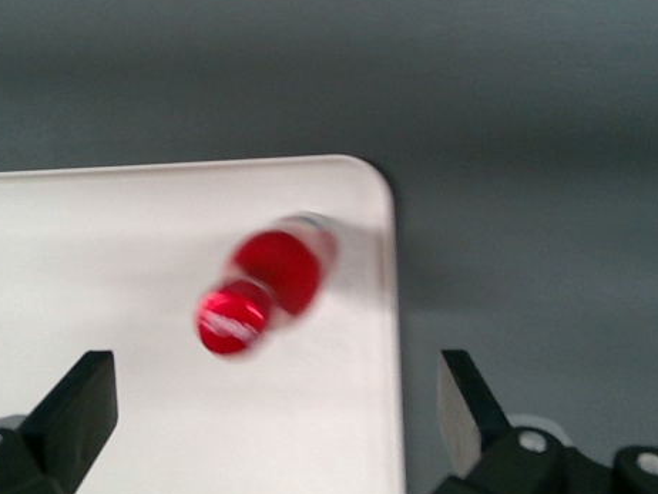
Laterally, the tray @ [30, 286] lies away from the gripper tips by 200 mm left.
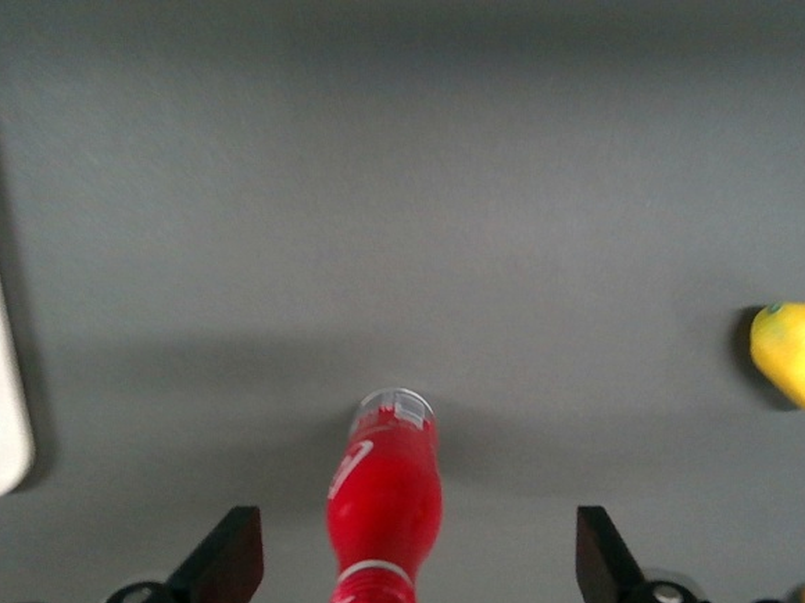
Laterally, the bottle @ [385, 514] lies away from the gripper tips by 13 mm left.
